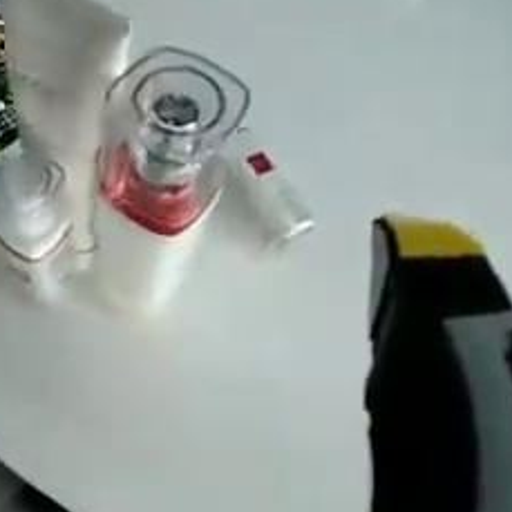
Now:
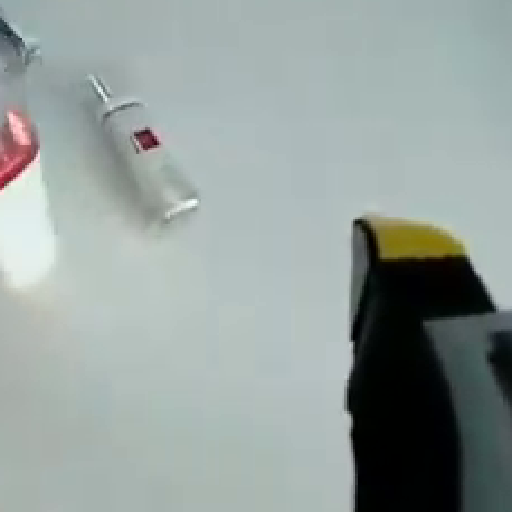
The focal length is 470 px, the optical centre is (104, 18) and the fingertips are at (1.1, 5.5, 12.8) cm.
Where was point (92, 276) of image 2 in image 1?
[211, 298]
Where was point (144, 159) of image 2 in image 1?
[261, 183]
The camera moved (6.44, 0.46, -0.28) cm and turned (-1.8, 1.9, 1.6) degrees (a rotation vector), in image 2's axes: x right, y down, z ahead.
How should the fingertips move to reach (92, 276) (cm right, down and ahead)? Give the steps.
Match in image 1: (211, 298)
Lens distortion: too large to triangulate
Estimated depth ≈ 23.6 cm
Right of the camera ≈ -0.7 cm
Down from the camera ≈ 14.5 cm
From the fingertips = (right, down, depth) − fingertips = (-0.7, 14.5, 23.6) − (1.1, 5.5, 12.8) = (-1.8, 9.0, 10.8) cm
If I closed now, would that point be between the fingertips? no
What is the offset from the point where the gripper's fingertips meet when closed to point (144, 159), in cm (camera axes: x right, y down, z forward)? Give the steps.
Match in image 1: (261, 183)
Lens distortion: too large to triangulate
Estimated depth ≈ 26.7 cm
Right of the camera ≈ 2.4 cm
Down from the camera ≈ 8.3 cm
From the fingertips = (right, down, depth) − fingertips = (2.4, 8.3, 26.7) − (1.1, 5.5, 12.8) = (1.3, 2.8, 13.9) cm
If I closed now, would that point be between the fingertips? no
